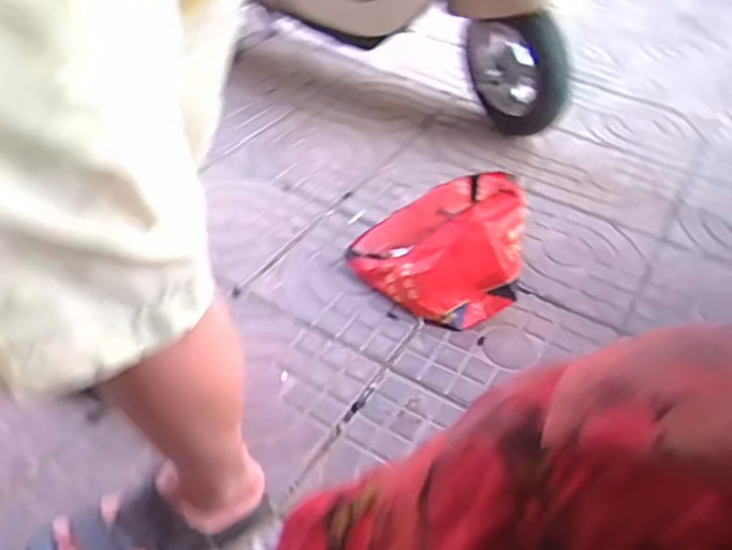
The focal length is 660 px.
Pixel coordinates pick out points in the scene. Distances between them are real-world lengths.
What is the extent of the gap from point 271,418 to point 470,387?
1.061ft

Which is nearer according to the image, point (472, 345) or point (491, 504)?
point (491, 504)

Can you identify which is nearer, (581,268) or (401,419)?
(401,419)

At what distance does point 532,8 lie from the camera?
1.466 m

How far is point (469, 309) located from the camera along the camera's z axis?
46.27 inches

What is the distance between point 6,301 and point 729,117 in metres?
2.550

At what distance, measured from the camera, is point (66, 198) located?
15.74 inches

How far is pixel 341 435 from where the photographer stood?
3.289ft

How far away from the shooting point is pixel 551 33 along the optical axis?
1526 mm

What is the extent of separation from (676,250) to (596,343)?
369mm

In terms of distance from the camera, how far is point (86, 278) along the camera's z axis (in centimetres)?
45.4

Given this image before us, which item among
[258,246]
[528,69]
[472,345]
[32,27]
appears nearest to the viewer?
[32,27]

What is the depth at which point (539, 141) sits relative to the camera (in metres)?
1.755

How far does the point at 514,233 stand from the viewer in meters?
1.173

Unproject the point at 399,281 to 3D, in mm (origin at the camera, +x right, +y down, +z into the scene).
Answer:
(61, 12, 1188)

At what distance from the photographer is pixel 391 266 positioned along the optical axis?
1.201 meters

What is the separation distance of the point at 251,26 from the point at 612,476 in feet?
6.646

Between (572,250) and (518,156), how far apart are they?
394mm

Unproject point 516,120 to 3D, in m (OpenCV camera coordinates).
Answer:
(0.393, -0.402, 1.732)

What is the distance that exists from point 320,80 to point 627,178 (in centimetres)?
88.6

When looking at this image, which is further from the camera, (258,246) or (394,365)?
(258,246)

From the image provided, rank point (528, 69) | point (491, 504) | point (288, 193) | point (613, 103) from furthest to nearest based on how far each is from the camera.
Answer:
point (613, 103)
point (528, 69)
point (288, 193)
point (491, 504)

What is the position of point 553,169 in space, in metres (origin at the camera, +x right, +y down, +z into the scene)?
(0.466, -0.263, 1.651)
